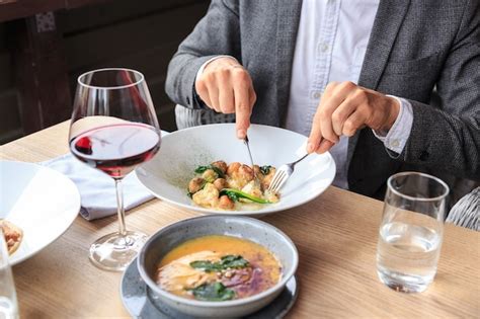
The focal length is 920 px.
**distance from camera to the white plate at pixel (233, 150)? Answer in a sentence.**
The depth of the white plate at pixel (233, 150) is 131.0 centimeters.

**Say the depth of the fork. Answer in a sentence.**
The distance between the lens and the fork is 122.6 centimeters.

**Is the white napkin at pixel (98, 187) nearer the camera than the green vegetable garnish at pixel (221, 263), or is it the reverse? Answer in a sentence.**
Looking at the white napkin at pixel (98, 187) and the green vegetable garnish at pixel (221, 263), the camera sits closer to the green vegetable garnish.

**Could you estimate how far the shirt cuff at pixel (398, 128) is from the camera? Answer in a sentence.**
The shirt cuff at pixel (398, 128) has a depth from the camera of 131.1 centimeters.

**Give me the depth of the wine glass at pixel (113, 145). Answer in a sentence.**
The camera sees the wine glass at pixel (113, 145) at a depth of 102.7 centimeters.

